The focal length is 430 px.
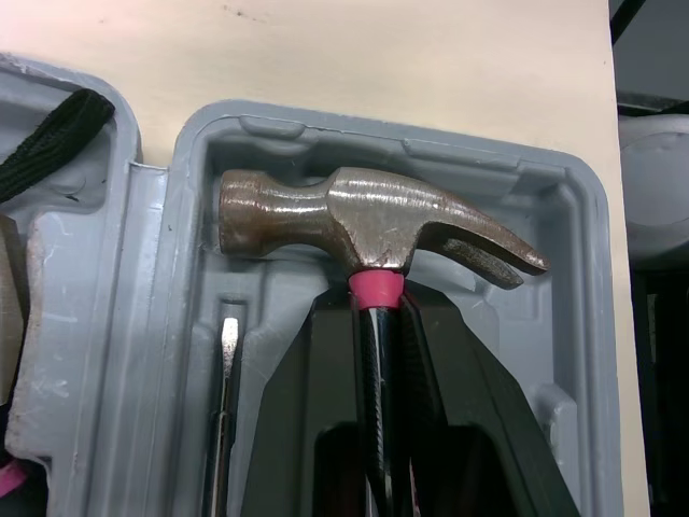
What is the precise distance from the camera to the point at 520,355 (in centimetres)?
11.7

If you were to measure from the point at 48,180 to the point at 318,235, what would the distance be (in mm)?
70

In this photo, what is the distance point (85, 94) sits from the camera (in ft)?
0.350

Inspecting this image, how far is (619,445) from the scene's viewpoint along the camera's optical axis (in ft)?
0.367

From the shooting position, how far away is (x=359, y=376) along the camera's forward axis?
0.064m

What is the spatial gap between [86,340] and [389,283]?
69 mm

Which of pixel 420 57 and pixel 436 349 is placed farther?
pixel 420 57

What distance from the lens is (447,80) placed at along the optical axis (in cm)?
13.4

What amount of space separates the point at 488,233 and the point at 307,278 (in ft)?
0.148

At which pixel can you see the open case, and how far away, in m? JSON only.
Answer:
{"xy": [587, 215], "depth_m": 0.120}

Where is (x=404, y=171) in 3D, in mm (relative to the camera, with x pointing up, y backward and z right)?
(25, -121, 17)

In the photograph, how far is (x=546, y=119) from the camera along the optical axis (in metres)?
0.136

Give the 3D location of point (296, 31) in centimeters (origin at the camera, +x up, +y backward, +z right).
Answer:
(7.0, -13.0, -1.4)

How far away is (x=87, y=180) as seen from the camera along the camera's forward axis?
10.6 cm

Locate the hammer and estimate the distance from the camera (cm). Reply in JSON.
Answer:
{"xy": [377, 221], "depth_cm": 9.5}

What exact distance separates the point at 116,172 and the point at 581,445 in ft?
0.457

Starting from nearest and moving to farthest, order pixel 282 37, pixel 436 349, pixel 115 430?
pixel 436 349 → pixel 115 430 → pixel 282 37

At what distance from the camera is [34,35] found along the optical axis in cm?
11.7

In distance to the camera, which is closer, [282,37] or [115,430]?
[115,430]
